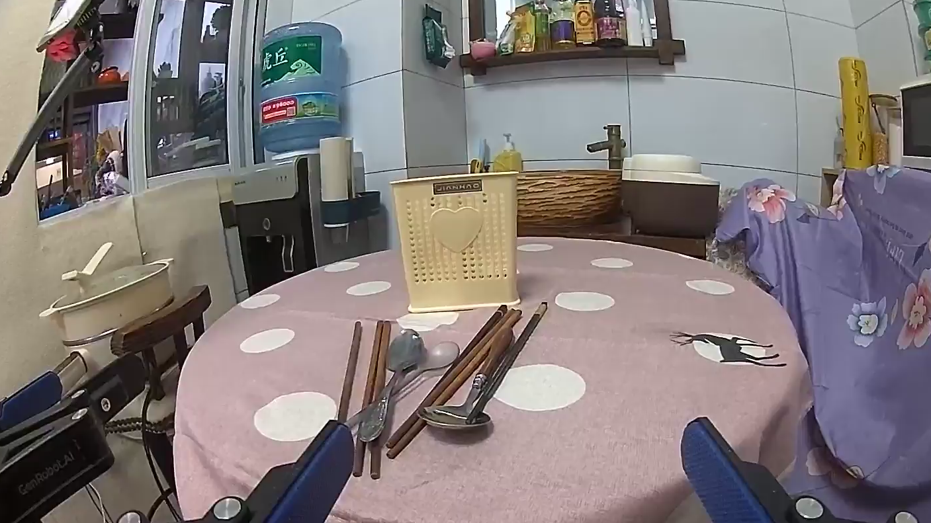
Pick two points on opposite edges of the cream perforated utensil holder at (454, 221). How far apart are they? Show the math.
True size ≈ 12.9 cm
Edge pixels: (401, 246), (515, 238)
Apparent size = √((515 - 401)² + (246 - 238)²) = 114 px
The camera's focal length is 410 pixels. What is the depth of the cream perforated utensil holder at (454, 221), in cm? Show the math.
Depth = focal length · true size / apparent size = 410 · 12.9 / 114 = 46.4 cm
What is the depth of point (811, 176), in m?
1.058
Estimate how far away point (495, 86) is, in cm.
130.8
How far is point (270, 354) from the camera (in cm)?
36.7
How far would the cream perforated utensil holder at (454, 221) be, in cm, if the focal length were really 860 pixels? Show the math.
Depth = focal length · true size / apparent size = 860 · 12.9 / 114 = 97.3 cm
